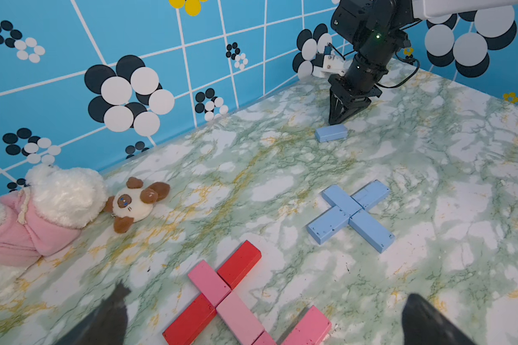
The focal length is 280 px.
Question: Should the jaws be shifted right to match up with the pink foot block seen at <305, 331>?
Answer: Yes

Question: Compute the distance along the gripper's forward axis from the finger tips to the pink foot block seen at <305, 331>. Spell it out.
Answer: Fourteen centimetres

